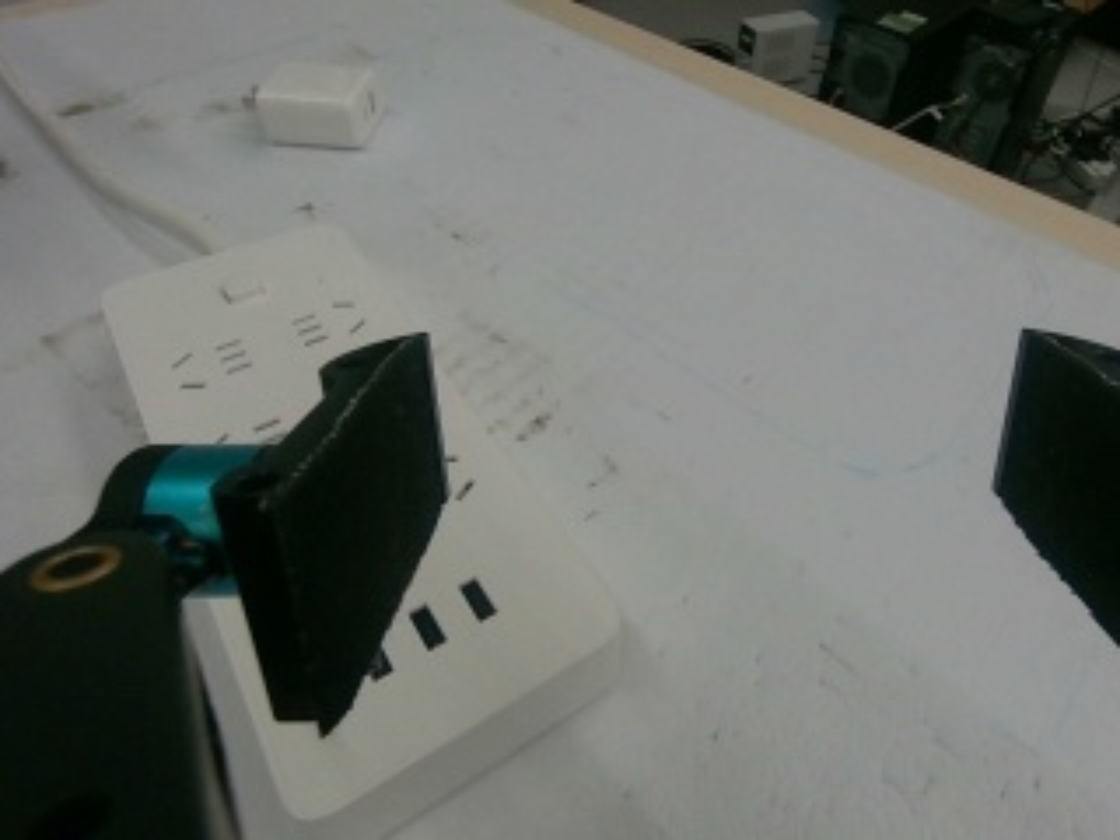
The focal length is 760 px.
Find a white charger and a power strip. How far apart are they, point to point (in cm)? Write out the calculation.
White charger: pixel (320, 99), depth ≈ 37.8 cm
Power strip: pixel (232, 323), depth ≈ 26.0 cm
Difference across the image ≈ 12.9 cm
Depth difference = 37.8 - 26.0 = 11.8 cm
Distance = √(difference across the image² + depth difference²) = √(12.9² + 11.8²) = 17.5 cm
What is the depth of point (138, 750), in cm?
4.8
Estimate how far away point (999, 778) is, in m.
0.203
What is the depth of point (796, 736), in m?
0.208
